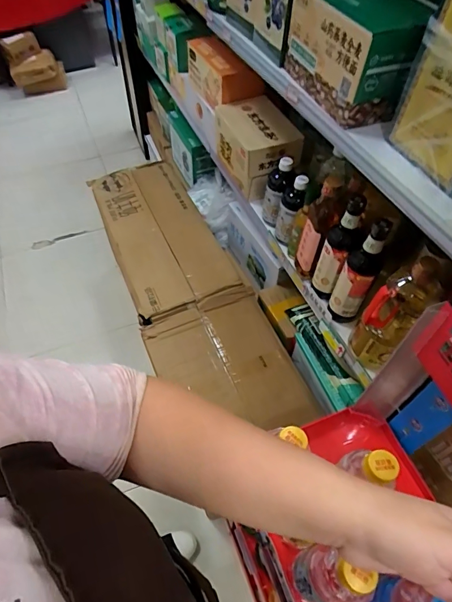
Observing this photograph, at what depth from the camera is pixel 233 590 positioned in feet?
3.291

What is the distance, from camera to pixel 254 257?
48.80 inches

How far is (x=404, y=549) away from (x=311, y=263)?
68.3cm

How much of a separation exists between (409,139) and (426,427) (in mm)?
404

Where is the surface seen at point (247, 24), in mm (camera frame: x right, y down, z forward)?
(43, -593, 866)

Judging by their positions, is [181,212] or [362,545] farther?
[181,212]

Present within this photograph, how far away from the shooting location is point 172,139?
1.672 m

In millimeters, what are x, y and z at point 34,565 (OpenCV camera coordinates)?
(-86, 119, 163)

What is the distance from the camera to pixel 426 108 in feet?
1.799

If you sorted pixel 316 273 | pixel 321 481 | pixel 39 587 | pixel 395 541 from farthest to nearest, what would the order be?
pixel 316 273 > pixel 321 481 > pixel 395 541 > pixel 39 587

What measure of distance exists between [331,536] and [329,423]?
38.6cm

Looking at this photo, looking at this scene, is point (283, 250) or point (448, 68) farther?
point (283, 250)

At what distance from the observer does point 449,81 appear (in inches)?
19.93

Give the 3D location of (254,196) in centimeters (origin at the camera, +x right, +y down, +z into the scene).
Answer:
(7.5, -27.9, 106.8)

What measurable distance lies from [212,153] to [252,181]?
328 mm

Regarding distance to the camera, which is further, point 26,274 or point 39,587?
point 26,274

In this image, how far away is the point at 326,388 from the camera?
925mm

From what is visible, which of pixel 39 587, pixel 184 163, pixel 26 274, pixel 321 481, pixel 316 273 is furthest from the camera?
pixel 26 274

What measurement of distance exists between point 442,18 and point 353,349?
52.5 cm

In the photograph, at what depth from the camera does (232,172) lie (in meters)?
1.149

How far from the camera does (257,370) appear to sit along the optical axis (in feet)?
3.233

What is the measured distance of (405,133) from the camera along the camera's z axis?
58.5 centimetres

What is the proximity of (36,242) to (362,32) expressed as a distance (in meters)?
1.658
